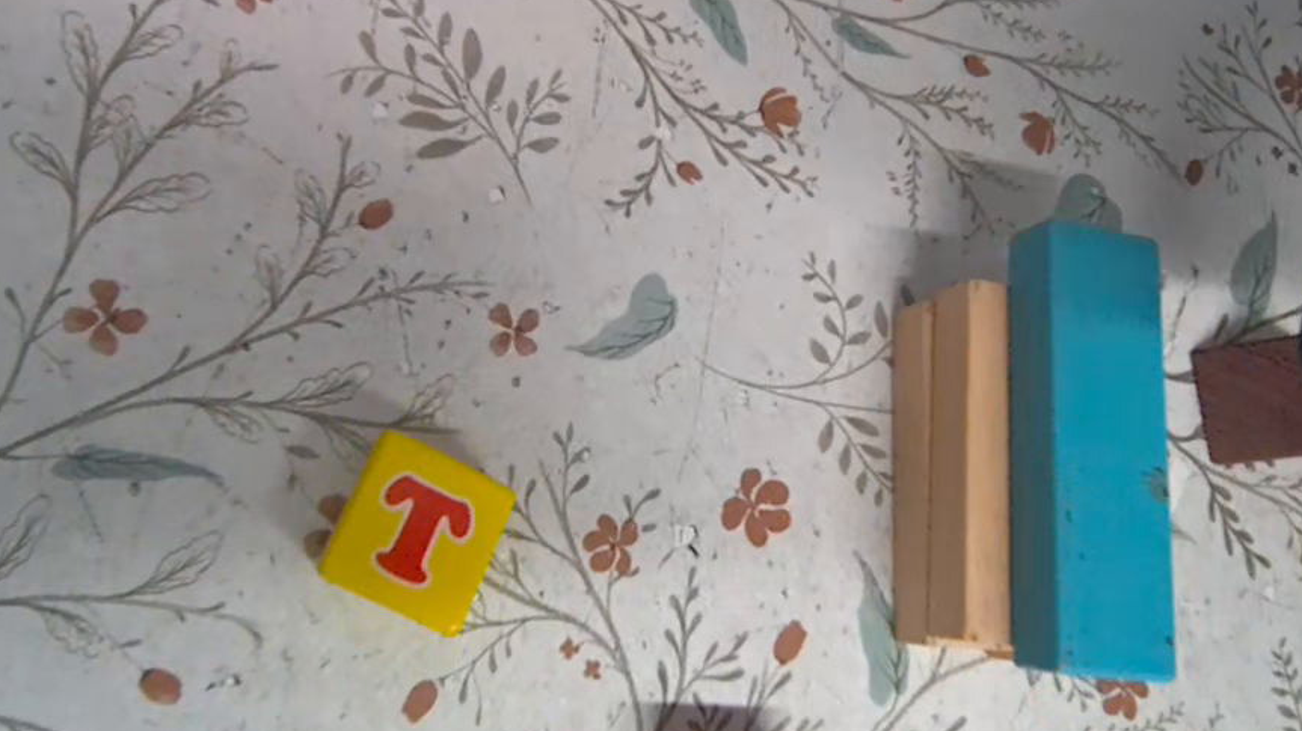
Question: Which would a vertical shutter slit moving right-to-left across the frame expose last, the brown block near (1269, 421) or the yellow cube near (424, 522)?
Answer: the yellow cube

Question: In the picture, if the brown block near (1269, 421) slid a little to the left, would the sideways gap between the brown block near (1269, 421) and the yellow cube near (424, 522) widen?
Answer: no

